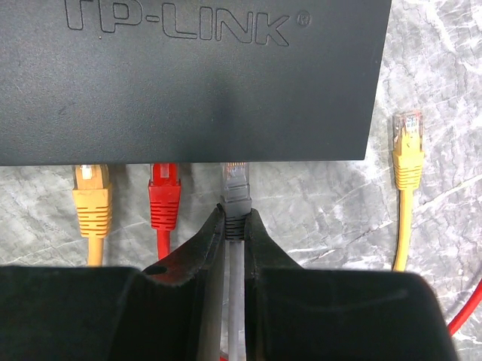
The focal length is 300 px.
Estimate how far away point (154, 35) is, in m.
0.097
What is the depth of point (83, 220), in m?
0.122
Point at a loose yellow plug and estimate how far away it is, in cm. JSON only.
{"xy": [407, 147], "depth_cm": 15.5}
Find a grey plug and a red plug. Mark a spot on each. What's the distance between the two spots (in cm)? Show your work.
Grey plug: pixel (235, 180), depth ≈ 13.1 cm
Red plug: pixel (165, 194), depth ≈ 12.7 cm
Gap across the image ≈ 3.0 cm
Depth gap = 13.1 − 12.7 = 0.4 cm
Total distance = √(gap across the image² + depth gap²) = √(3.0² + 0.4²) = 3.0 cm
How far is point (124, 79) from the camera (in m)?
0.099
